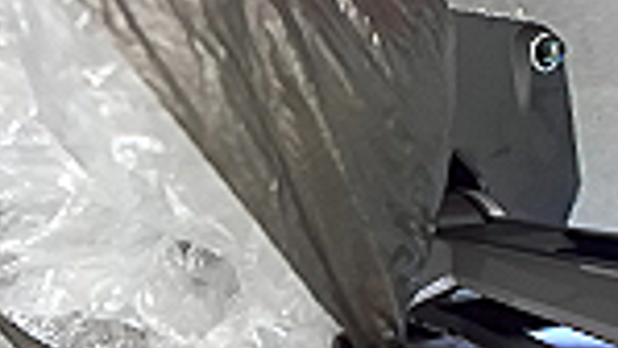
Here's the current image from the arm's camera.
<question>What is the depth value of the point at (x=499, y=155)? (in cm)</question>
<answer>Approximately 53.1 cm.</answer>
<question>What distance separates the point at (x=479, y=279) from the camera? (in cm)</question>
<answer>Approximately 26.1 cm.</answer>
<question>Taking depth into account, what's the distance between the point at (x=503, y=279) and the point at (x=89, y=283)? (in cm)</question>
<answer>Approximately 23.9 cm.</answer>
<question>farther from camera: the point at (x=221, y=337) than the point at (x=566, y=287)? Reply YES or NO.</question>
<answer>NO.</answer>
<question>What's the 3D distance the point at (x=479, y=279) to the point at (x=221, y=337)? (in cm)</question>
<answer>Approximately 19.1 cm.</answer>
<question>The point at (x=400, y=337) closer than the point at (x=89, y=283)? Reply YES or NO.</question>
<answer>YES.</answer>
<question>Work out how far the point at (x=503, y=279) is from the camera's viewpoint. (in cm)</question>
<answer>Approximately 24.7 cm.</answer>
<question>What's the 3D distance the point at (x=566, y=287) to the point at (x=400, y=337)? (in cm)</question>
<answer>Approximately 14.4 cm.</answer>
